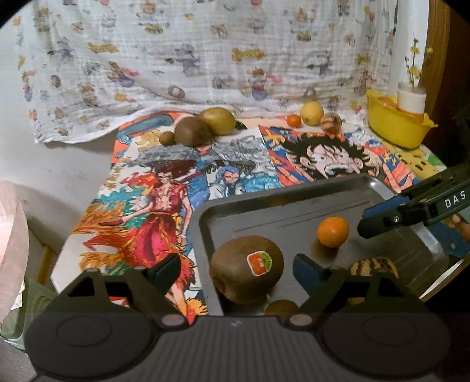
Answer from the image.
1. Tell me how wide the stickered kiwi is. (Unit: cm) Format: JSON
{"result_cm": 5.6}
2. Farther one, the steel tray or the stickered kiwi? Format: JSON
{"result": "steel tray"}
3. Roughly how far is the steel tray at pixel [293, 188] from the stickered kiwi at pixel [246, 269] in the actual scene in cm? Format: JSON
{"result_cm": 15.9}
